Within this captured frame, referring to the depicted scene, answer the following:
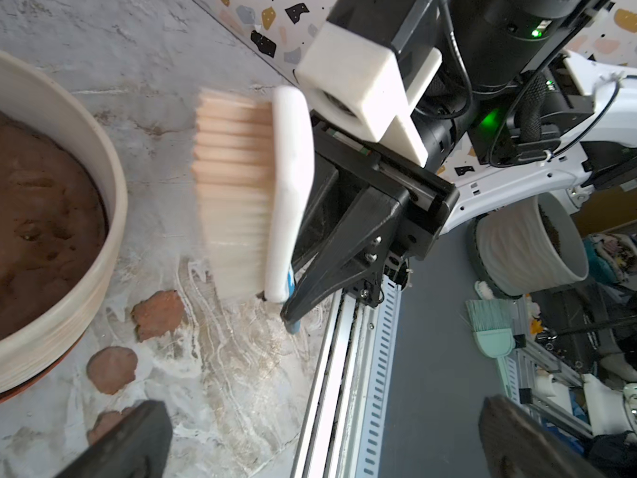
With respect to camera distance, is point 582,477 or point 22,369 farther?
point 22,369

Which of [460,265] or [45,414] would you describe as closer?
[45,414]

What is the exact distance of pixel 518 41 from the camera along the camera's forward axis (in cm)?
15.0

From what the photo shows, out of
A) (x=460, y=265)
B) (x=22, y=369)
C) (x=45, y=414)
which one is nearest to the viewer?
(x=22, y=369)

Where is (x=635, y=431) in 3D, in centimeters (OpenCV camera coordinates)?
(68.0, 38.3, 66.9)

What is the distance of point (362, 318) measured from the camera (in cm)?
51.5

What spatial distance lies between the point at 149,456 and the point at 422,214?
15.1 cm

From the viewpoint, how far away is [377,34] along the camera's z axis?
101 mm

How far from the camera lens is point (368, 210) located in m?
0.163

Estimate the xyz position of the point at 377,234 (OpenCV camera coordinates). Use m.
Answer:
(0.031, -0.002, 0.165)

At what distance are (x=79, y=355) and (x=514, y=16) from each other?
41.1 cm

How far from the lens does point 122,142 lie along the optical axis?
1.335 feet

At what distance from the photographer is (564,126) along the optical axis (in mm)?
240

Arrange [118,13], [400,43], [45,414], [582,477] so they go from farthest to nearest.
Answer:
[118,13], [45,414], [400,43], [582,477]

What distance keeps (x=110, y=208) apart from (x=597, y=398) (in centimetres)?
101.1

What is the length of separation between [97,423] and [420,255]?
32.3 cm

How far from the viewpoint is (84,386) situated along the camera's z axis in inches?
12.08

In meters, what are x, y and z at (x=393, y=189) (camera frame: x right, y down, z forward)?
(0.039, -0.024, 0.166)

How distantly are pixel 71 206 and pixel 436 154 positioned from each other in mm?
270

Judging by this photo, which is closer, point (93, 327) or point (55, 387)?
point (55, 387)

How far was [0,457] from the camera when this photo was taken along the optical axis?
26.4cm

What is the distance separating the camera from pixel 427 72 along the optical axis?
12.4 centimetres

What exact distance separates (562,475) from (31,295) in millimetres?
292
